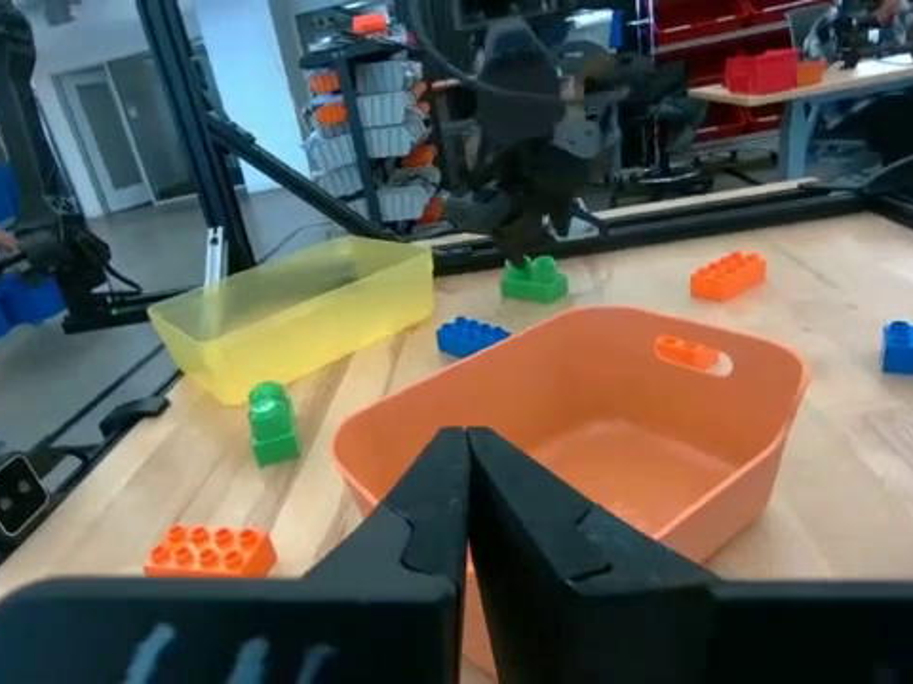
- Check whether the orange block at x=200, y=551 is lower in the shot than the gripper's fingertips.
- Yes.
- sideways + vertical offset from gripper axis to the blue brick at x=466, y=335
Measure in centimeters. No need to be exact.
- The gripper should go 4 centimeters right and 12 centimeters down.
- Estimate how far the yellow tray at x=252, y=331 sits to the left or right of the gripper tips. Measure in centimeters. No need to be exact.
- Roughly 14 centimeters left.
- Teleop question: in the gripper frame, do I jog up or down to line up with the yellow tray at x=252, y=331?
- The gripper should go down.
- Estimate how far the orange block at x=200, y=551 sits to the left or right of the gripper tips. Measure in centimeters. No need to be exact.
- Roughly 12 centimeters left.
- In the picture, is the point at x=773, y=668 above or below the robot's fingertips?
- In the picture, the point at x=773, y=668 is below the robot's fingertips.
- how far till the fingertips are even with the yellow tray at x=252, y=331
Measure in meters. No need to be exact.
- Something like 0.39 meters.
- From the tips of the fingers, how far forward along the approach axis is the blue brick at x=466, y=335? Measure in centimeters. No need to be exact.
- Close to 39 centimeters.
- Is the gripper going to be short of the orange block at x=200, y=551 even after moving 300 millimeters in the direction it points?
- No
